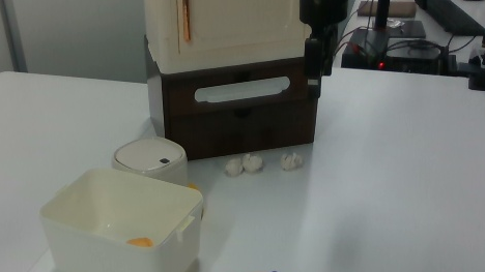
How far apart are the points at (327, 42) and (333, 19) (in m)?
0.042
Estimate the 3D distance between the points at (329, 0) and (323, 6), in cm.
1.2
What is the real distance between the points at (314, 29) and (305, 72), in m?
0.068
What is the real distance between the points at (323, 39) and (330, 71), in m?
0.120
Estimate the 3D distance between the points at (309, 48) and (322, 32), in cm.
3.8
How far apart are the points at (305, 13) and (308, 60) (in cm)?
7.4
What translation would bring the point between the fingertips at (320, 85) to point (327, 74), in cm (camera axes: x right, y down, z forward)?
2.0, -2.5, 2.9
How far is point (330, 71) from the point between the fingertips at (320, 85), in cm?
4.4
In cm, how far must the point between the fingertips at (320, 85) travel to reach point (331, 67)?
4.6
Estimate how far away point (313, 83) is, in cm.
103.4
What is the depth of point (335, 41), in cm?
105.9
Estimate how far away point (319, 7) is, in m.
0.976
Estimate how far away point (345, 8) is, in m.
0.991
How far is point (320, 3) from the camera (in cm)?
97.7
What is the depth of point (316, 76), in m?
1.004
